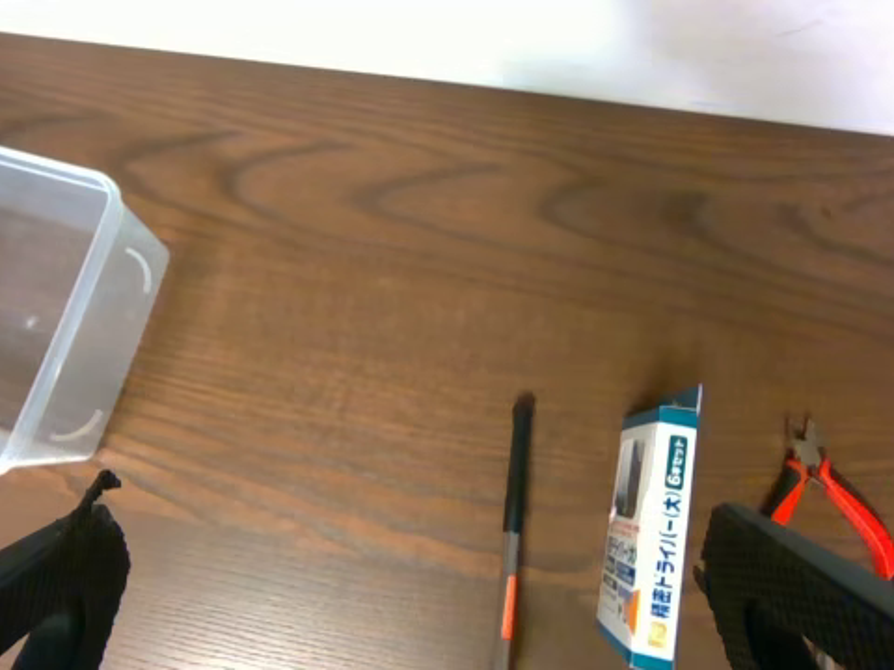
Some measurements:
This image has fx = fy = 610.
> left or right for the orange label at x=511, y=587
right
> how far till the fingertips are even with the orange label at x=511, y=587
In inches, please.
8.0
> On the wrist camera, does the arm need to shift up or down to be pointed dead at the orange label at x=511, y=587?
down
